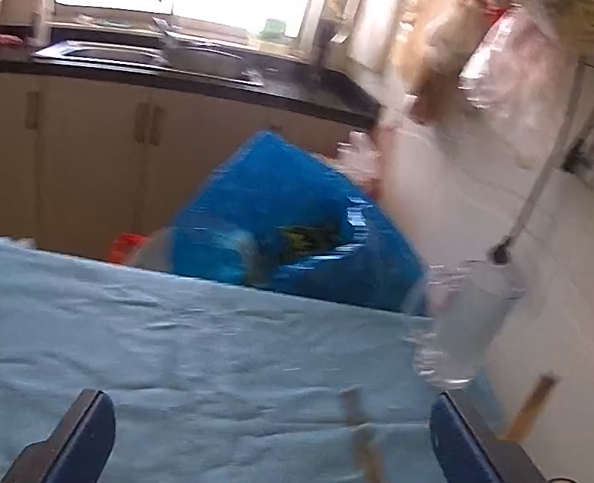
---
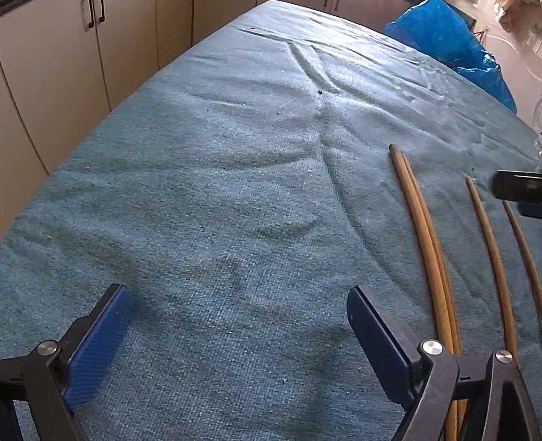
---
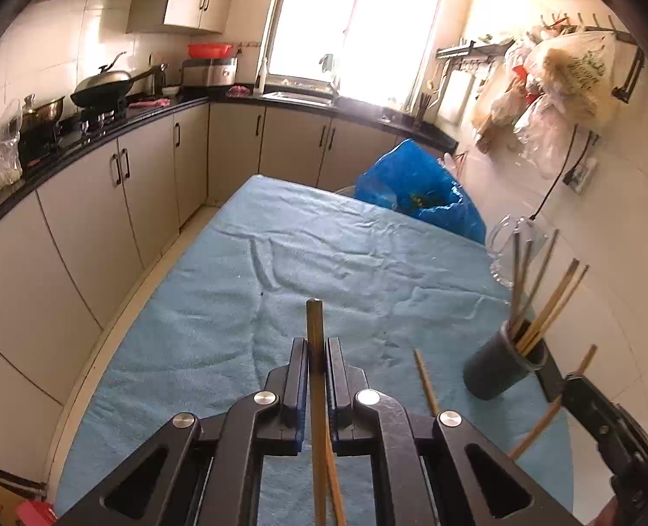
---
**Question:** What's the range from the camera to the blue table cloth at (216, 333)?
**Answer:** 0.279 metres

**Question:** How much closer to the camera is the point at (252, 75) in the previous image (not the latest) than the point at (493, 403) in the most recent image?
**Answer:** 0.049 metres

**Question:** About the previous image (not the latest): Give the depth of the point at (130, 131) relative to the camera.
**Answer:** 0.162 metres

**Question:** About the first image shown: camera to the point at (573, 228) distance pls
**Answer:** 0.620 metres

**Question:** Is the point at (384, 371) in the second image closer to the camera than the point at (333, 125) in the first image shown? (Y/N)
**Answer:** Y

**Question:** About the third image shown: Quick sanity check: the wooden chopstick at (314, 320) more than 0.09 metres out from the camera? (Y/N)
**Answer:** Y

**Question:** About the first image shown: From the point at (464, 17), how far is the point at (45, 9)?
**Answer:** 1.482 metres

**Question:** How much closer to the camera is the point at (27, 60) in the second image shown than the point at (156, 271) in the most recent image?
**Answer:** 0.734 metres

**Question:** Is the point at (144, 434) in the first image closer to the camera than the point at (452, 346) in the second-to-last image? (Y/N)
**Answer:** N

